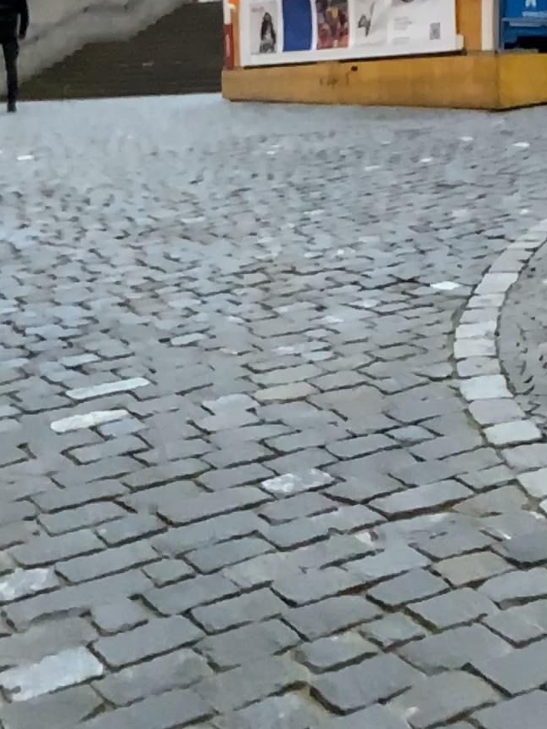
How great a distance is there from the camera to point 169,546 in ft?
10.6

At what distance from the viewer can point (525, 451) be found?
12.2 feet

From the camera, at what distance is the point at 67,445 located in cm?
393

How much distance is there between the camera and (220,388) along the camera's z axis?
4400mm

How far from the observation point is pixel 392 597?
293 centimetres

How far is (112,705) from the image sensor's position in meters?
2.56

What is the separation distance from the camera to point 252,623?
285 cm
